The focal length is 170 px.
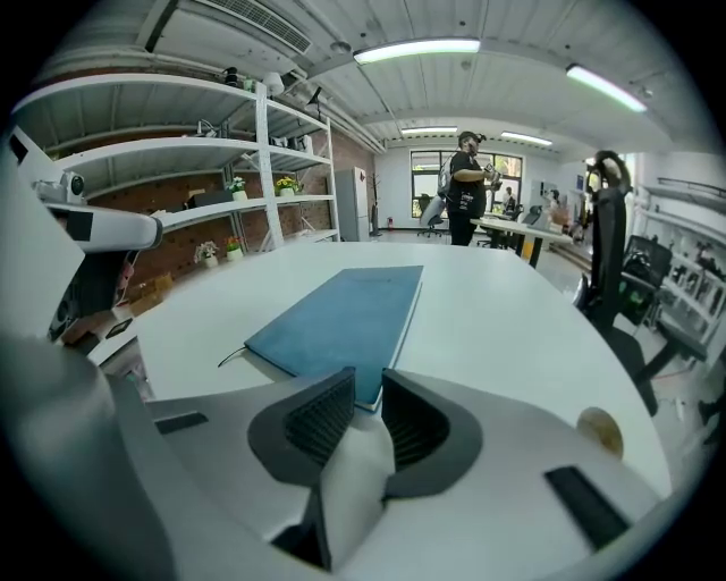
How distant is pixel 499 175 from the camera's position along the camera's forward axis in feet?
3.75

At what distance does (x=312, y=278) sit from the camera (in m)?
0.33

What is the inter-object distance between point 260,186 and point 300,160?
22.19 inches

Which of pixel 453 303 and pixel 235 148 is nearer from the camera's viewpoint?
pixel 453 303

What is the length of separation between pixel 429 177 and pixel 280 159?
15.689 feet

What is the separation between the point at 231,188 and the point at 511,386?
1.50 m

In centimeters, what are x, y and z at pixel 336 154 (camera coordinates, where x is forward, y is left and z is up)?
(295.6, 58.1, 268.9)

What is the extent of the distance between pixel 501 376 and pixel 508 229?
151.2cm

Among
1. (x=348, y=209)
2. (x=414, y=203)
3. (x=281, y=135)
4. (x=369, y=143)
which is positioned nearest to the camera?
(x=281, y=135)

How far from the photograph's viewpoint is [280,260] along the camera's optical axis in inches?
18.72

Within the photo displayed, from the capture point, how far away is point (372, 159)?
4.58 meters

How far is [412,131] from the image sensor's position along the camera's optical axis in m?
2.85

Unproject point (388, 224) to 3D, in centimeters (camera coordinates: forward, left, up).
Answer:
(543.1, -77.6, 208.2)

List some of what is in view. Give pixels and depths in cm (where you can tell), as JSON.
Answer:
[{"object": "office chair", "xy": [608, 249]}, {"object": "standing person", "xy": [466, 188], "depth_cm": 137.5}, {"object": "notebook", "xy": [340, 312], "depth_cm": 19.9}, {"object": "white table", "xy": [499, 330], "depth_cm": 16.0}]

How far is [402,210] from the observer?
5.17 metres

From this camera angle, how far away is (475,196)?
1.39 meters

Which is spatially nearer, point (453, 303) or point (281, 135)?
point (453, 303)

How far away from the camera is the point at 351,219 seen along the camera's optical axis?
2812 millimetres
